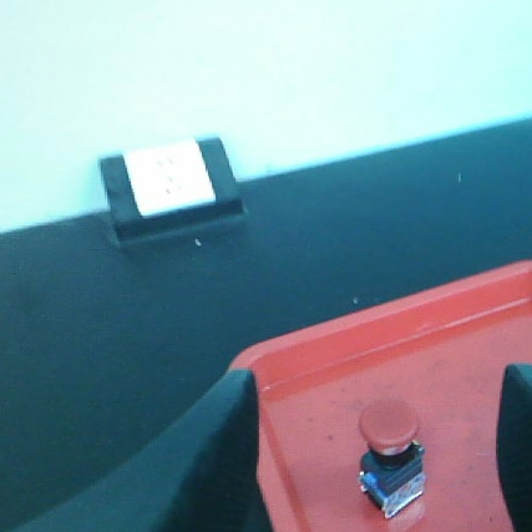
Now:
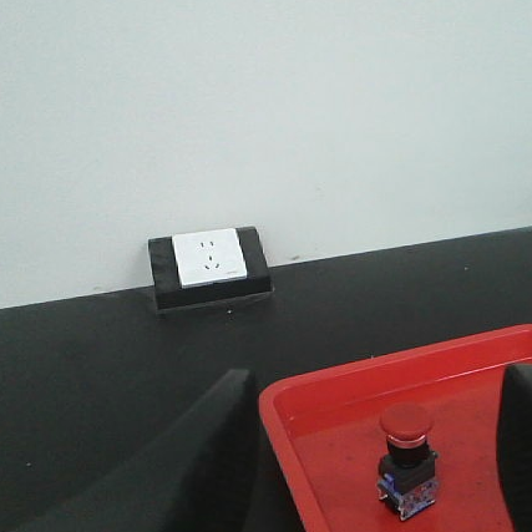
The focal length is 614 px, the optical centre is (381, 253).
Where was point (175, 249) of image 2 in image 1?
[129, 171]
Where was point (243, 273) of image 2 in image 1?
[209, 195]
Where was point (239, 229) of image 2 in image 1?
[201, 142]
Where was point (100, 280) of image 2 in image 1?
[50, 207]
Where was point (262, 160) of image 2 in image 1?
[220, 59]
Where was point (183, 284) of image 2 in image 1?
[143, 214]
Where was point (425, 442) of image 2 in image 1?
[411, 444]
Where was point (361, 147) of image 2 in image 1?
[337, 38]
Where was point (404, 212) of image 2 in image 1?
[389, 111]
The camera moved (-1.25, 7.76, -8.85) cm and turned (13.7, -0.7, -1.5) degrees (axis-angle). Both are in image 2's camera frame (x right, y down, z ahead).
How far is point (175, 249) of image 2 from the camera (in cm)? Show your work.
In image 1: (129, 171)
Lens distortion: small
With the camera's turn undone = (129, 171) rotated by (-13.7, 0.7, 1.5) degrees = (139, 312)
Disparity in y = 312 - 249 = 63 px
Pixels from centre = 312 - 253 = 59 px
Depth = (focal length * move down - pixels from centre * move ahead) / disparity = (614 * 7.76 - 59 * (-8.85)) / 63 = (4764.64 - (-522.15)) / 63 = 5286.79 / 63 = 83.9 cm
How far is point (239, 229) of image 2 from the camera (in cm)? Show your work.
In image 1: (201, 142)
Lens distortion: small
With the camera's turn undone = (201, 142) rotated by (-13.7, 0.7, 1.5) degrees = (213, 286)
Disparity in y = 286 - 229 = 57 px
Pixels from centre = 286 - 253 = 33 px
Depth = (focal length * move down - pixels from centre * move ahead) / disparity = (614 * 7.76 - 33 * (-8.85)) / 57 = (4764.64 - (-292.05)) / 57 = 5056.69 / 57 = 88.7 cm
